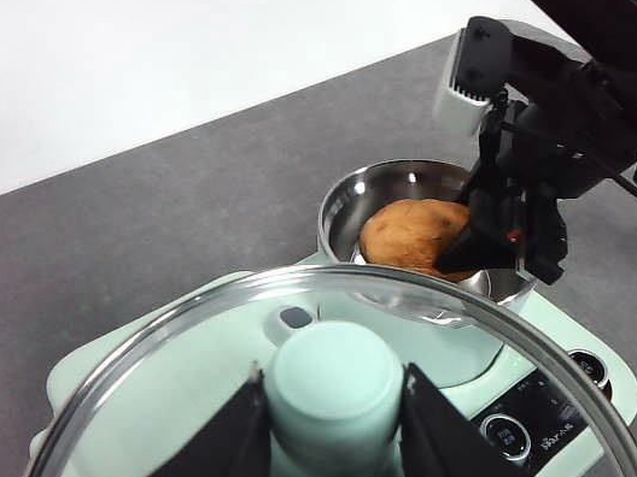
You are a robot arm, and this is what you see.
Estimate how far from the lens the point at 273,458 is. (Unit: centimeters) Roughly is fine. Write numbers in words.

eleven centimetres

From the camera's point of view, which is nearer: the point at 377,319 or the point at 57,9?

the point at 377,319

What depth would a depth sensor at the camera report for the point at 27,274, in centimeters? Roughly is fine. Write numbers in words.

fifty-three centimetres

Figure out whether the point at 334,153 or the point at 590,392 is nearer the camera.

the point at 590,392

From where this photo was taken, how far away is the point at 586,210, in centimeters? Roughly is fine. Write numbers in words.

sixty-two centimetres

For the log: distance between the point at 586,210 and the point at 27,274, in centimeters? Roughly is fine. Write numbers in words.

fifty-nine centimetres

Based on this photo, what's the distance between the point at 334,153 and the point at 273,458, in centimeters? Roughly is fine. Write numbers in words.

fifty-nine centimetres

